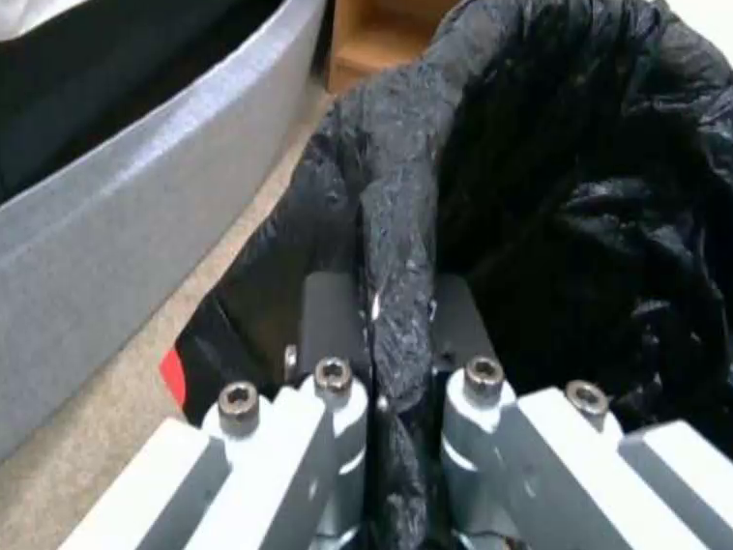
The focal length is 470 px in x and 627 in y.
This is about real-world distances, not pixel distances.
Operator: Find the distance between the spot at pixel (52, 456) and the spot at pixel (505, 415).
Robot: It comes to 20.5 in.
Operator: Find the distance between the spot at pixel (277, 508) and the spot at pixel (524, 105).
Robot: It comes to 5.8 in.
Operator: Find the distance between the spot at pixel (225, 91) and the spot at pixel (620, 368).
Robot: It comes to 20.1 in.
Operator: 4.9 in — is the spot at pixel (601, 133) closer than that to the camera? Return a boolean.
Robot: false
Operator: Depth of the spot at pixel (225, 91) from the viewer?
Robot: Somewhere near 23.1 in.
